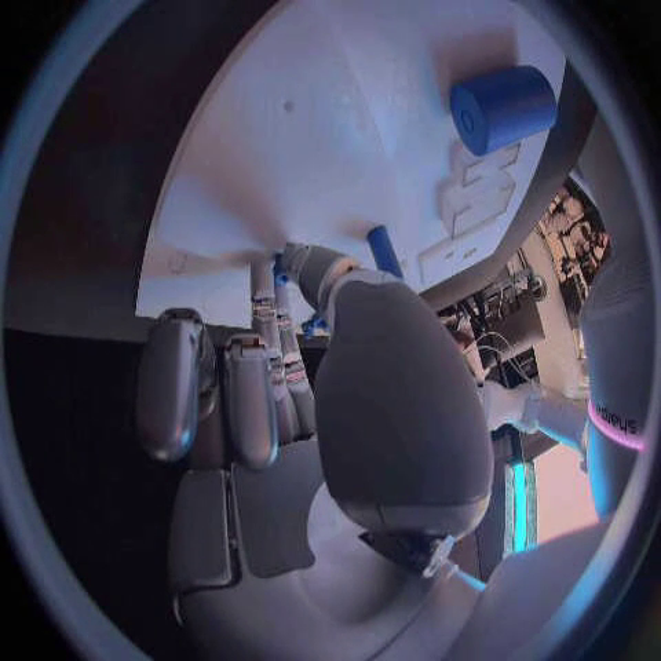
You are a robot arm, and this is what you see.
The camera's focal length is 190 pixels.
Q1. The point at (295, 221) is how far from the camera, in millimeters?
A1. Approximately 114 mm.

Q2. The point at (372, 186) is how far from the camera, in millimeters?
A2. Approximately 105 mm.

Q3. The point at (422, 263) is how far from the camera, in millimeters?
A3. Approximately 216 mm.

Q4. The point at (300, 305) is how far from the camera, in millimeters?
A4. Approximately 230 mm.

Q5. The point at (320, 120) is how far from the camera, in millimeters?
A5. Approximately 64 mm.

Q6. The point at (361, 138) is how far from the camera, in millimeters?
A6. Approximately 76 mm.

